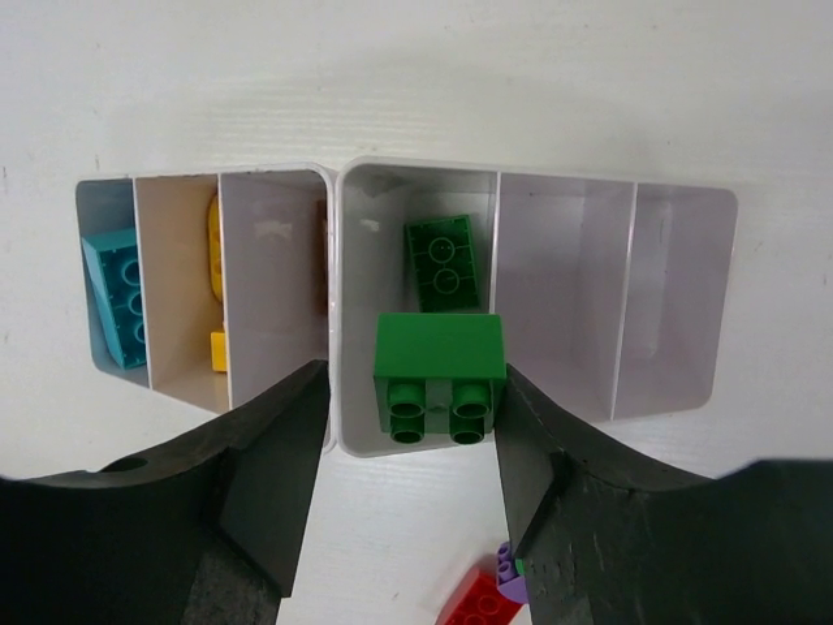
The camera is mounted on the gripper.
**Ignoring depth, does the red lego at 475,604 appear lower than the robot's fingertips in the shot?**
yes

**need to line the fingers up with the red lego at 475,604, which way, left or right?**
right

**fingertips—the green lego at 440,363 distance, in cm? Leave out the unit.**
2.1

